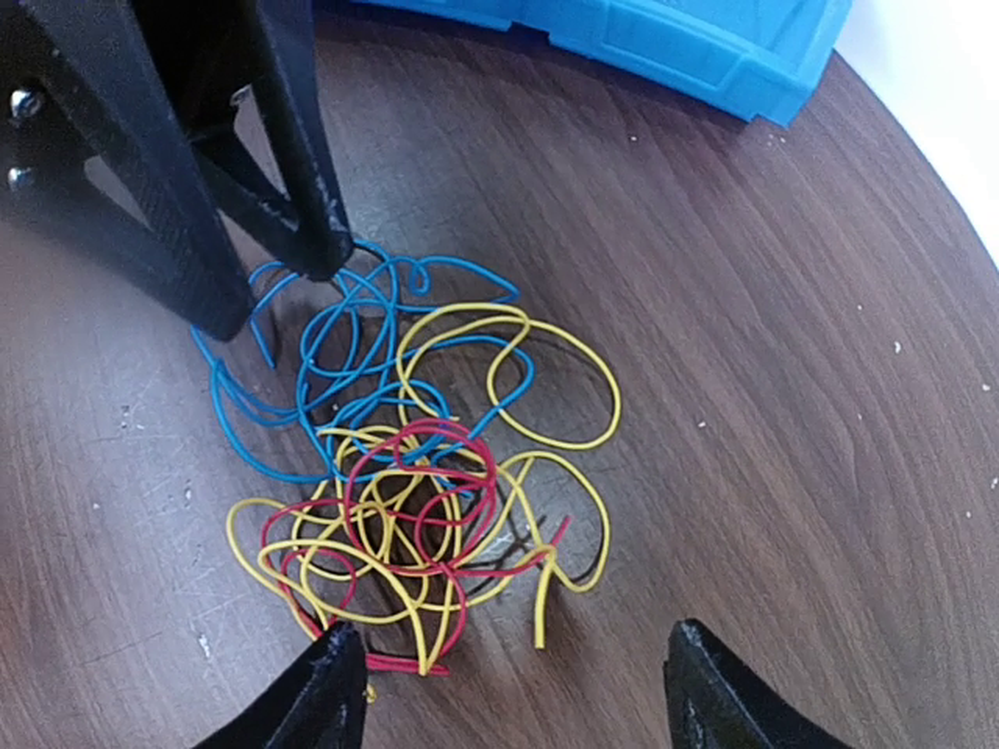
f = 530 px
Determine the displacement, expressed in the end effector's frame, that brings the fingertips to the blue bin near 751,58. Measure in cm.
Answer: right by 11.7; up by 14.3; forward by 19.0
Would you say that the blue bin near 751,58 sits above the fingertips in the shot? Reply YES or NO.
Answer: YES
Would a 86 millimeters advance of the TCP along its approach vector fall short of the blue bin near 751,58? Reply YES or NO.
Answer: YES
